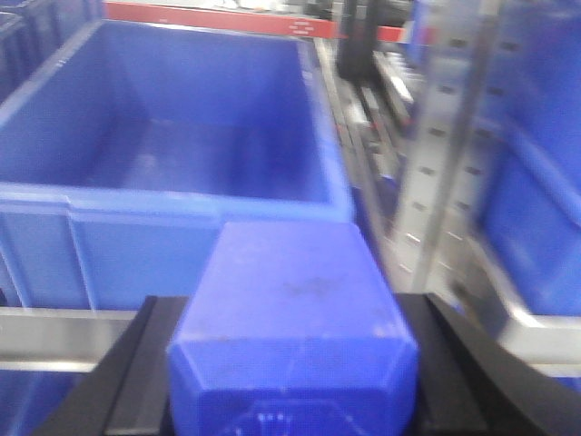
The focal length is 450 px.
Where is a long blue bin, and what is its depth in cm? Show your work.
Pixel: (531, 222)
Endpoints: (531, 140), (531, 311)
Size in the image = 311 - 140 = 171 px
True size ≈ 18.7 cm
Distance = focal length × true size / size in the image = 450 × 18.7 / 171 = 49.2 cm
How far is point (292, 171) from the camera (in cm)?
72.5
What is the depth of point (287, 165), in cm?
73.9
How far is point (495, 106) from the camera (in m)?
0.516
